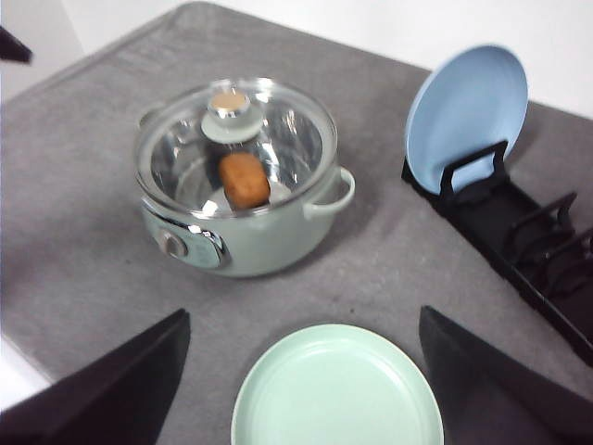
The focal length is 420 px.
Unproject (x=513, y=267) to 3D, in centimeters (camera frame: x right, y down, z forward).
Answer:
(25.0, 5.5, 50.4)

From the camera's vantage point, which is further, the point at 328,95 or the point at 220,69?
the point at 220,69

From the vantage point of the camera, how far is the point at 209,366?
0.46 meters

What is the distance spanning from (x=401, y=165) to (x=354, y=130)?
0.11 metres

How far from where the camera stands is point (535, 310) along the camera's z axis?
1.622 feet

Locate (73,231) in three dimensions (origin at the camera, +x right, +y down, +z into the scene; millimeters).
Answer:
(-323, 14, 589)

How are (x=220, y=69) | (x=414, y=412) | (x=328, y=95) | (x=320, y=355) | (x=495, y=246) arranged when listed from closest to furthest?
(x=414, y=412) < (x=320, y=355) < (x=495, y=246) < (x=328, y=95) < (x=220, y=69)

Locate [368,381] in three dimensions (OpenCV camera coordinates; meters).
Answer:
(0.067, 0.168, 0.440)

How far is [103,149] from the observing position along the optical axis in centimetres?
69.3

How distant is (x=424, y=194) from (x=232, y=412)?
1.254 ft

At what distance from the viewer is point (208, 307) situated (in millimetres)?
509

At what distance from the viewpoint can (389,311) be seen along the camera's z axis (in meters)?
0.50

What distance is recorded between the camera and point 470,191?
0.59 m

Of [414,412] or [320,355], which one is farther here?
[320,355]

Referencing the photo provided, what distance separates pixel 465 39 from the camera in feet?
2.45

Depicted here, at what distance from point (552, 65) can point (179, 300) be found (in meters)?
0.69

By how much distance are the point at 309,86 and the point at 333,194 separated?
1.260ft

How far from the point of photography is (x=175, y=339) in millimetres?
111

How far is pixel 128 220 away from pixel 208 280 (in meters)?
0.16

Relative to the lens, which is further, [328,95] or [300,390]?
[328,95]

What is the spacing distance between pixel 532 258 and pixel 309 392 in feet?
1.02

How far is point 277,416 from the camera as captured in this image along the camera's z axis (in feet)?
1.38

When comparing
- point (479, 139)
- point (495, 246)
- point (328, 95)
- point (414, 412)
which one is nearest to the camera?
point (414, 412)
